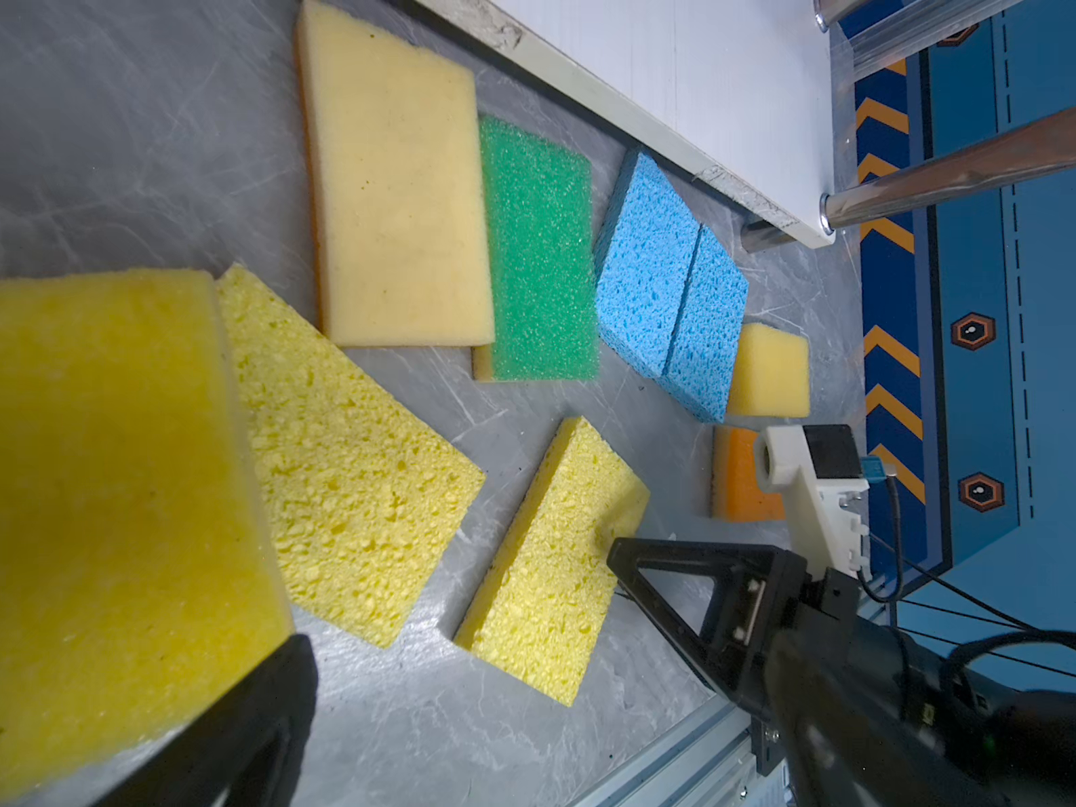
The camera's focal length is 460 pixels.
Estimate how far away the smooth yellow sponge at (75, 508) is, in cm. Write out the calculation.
Actual size ≈ 11.4 cm
Edges: (21, 280), (132, 747)
Apparent size = √((132 - 21)² + (747 - 280)²) = 480 px
Distance from the camera = focal length · actual size / apparent size = 460 · 11.4 / 480 = 10.9 cm
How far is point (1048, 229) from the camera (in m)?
0.555
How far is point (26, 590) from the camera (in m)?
0.107
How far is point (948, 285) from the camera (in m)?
0.622
